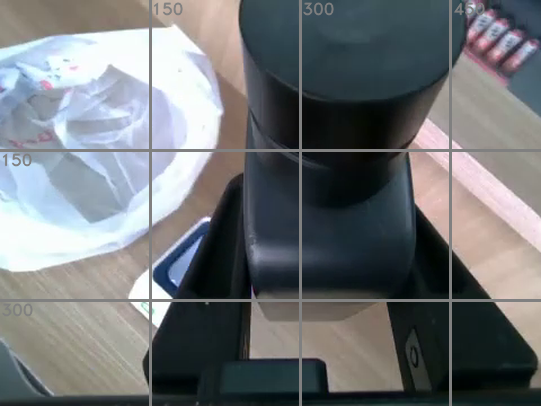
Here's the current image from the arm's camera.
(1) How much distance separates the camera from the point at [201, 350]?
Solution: about 2.8 inches
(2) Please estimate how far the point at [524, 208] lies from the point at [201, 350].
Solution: about 13.0 inches
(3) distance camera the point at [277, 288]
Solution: about 3.3 inches
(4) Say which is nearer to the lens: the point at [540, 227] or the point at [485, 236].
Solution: the point at [540, 227]
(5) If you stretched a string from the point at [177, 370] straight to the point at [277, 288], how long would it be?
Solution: about 1.1 inches
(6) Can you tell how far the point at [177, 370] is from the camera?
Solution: about 2.7 inches
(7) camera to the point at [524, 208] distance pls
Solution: about 12.1 inches
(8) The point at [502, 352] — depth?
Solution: about 2.7 inches
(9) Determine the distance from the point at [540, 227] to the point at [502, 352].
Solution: about 11.8 inches
